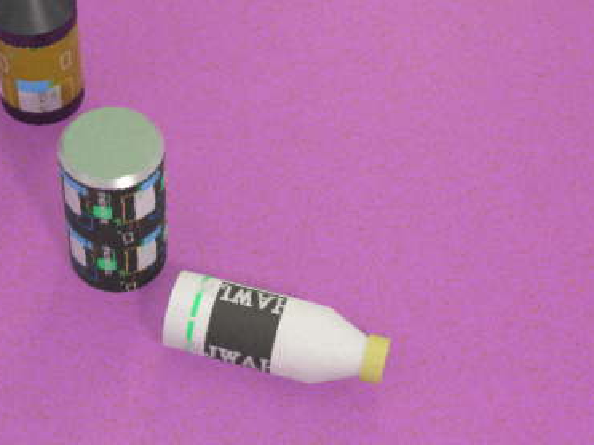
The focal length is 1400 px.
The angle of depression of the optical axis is 53°.
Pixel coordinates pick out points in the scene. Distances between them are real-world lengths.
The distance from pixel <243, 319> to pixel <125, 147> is 5.1 inches.
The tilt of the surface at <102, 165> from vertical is 90°.
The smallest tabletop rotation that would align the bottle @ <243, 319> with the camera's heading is 80°.
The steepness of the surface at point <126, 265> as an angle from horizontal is 90°.
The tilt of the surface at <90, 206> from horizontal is 90°.
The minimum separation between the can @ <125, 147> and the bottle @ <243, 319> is 1.0 inches.
